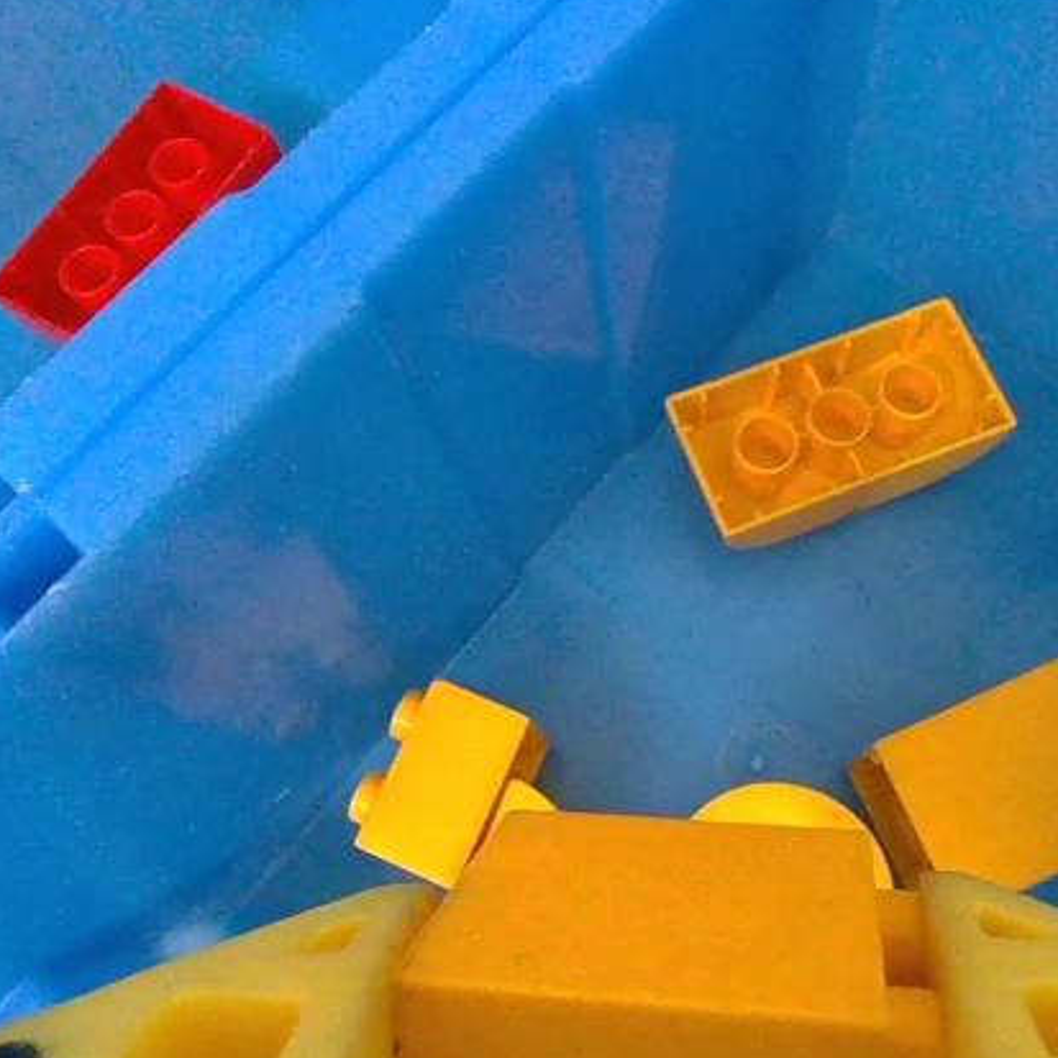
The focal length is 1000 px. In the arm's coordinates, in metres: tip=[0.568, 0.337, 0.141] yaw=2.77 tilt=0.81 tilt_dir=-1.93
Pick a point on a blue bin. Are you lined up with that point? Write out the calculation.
Blue bin: pixel (354, 454)
Going straight down, the gripper lands at: (662, 935)
Offset right in the image ≈ -0.040 m
Offset up in the image ≈ 0.059 m
Image right, in the arm's axes = (cos(yaw), sin(yaw)) = (cos(2.77), sin(2.77)) = (-0.932, 0.363)
Image up, in the arm's axes = (-sin(yaw), cos(yaw)) = (-0.363, -0.932)
Move = offset right × image right + offset up × image up = -0.040 × (-0.932, 0.363) + 0.059 × (-0.363, -0.932) = (0.016, -0.070) m
New position = tip + move = (0.568, 0.337) + (0.016, -0.070) = (0.584, 0.267) m
Distance to move = √(0.016² + (-0.070)²) = 0.072 m
Lined up (within 0.02 m)? 0.072 ≥ 0.02, so no
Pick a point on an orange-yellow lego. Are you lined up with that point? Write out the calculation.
Orange-yellow lego: pixel (849, 421)
Going straight down, the gripper lands at: (662, 935)
Offset right in the image ≈ 0.038 m
Offset up in the image ≈ 0.098 m
Image right, in the arm's axes = (cos(yaw), sin(yaw)) = (cos(2.77), sin(2.77)) = (-0.932, 0.363)
Image up, in the arm's axes = (-sin(yaw), cos(yaw)) = (-0.363, -0.932)
Move = offset right × image right + offset up × image up = 0.038 × (-0.932, 0.363) + 0.098 × (-0.363, -0.932) = (-0.071, -0.078) m
New position = tip + move = (0.568, 0.337) + (-0.071, -0.078) = (0.497, 0.259) m
Distance to move = √((-0.071)² + (-0.078)²) = 0.105 m
Lined up (within 0.02 m)? 0.105 ≥ 0.02, so no
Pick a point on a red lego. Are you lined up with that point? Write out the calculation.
Red lego: pixel (183, 152)
Going straight down, the gripper lands at: (662, 935)
Offset right in the image ≈ -0.107 m
Offset up in the image ≈ 0.167 m
Image right, in the arm's axes = (cos(yaw), sin(yaw)) = (cos(2.77), sin(2.77)) = (-0.932, 0.363)
Image up, in the arm's axes = (-sin(yaw), cos(yaw)) = (-0.363, -0.932)
Move = offset right × image right + offset up × image up = -0.107 × (-0.932, 0.363) + 0.167 × (-0.363, -0.932) = (0.039, -0.194) m
New position = tip + move = (0.568, 0.337) + (0.039, -0.194) = (0.607, 0.143) m
Distance to move = √(0.039² + (-0.194)²) = 0.198 m
Lined up (within 0.02 m)? 0.198 ≥ 0.02, so no
